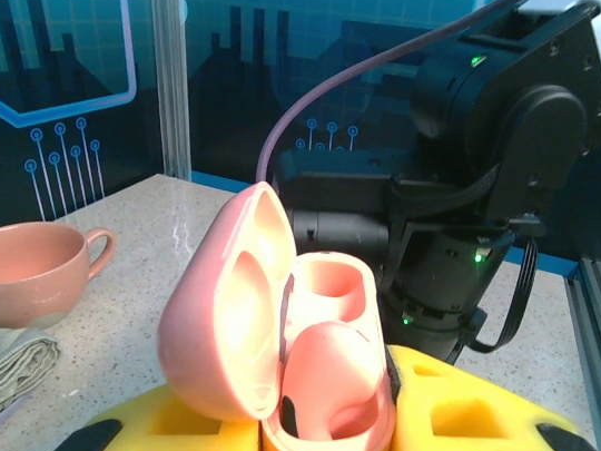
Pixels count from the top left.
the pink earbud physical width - 18 mm.
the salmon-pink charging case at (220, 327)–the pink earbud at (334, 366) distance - 20 mm.
